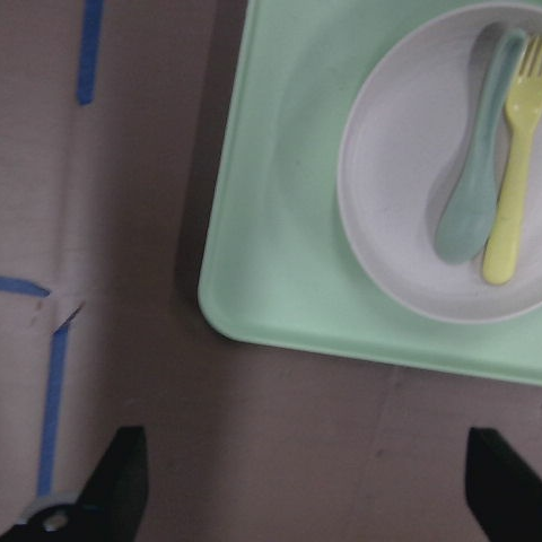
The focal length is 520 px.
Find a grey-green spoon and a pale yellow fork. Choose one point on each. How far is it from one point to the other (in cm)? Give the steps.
Grey-green spoon: at (468, 219), depth ≈ 36.1 cm
Pale yellow fork: at (523, 106), depth ≈ 34.1 cm
Difference in the image plane ≈ 7.7 cm
Depth difference = 36.1 − 34.1 = 2.0 cm
Total distance = √(difference in the image plane² + depth difference²) = √(7.7² + 2.0²) = 8.0 cm
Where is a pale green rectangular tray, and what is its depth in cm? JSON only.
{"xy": [285, 282], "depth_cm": 36.1}
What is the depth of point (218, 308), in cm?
35.8
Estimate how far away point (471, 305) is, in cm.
37.7
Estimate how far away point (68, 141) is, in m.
0.325
